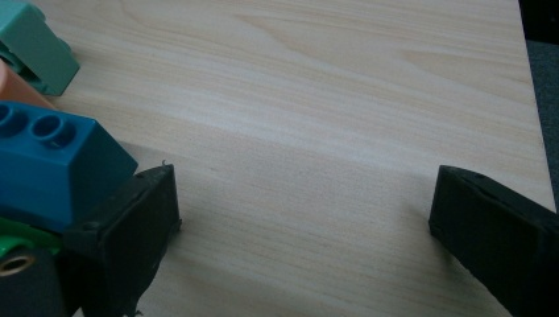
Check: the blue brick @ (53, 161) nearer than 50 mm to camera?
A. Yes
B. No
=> B.
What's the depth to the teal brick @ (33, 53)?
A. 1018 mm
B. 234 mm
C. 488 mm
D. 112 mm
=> D.
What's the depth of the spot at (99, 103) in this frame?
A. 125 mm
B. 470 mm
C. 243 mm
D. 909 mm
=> A.
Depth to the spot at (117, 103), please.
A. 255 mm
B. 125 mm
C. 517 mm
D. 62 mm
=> B.
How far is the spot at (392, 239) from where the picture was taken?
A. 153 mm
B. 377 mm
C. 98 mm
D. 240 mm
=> C.
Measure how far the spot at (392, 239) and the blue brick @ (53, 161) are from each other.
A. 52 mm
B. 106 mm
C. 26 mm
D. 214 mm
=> B.
